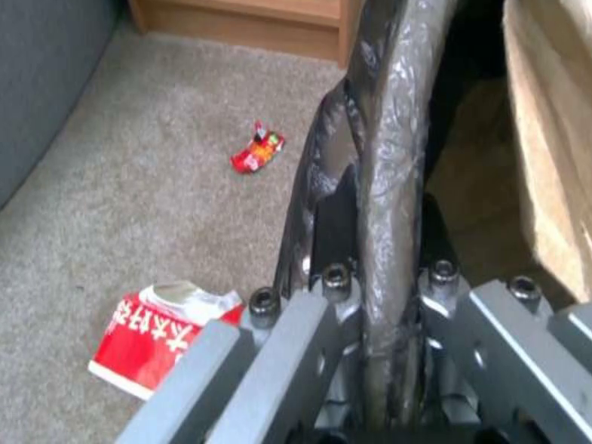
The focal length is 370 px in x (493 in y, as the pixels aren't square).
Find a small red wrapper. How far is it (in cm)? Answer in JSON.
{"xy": [258, 152], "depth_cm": 52.6}
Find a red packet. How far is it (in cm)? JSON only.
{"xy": [161, 338], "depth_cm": 37.0}
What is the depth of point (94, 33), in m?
0.60
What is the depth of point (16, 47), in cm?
44.9
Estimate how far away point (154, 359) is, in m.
0.36
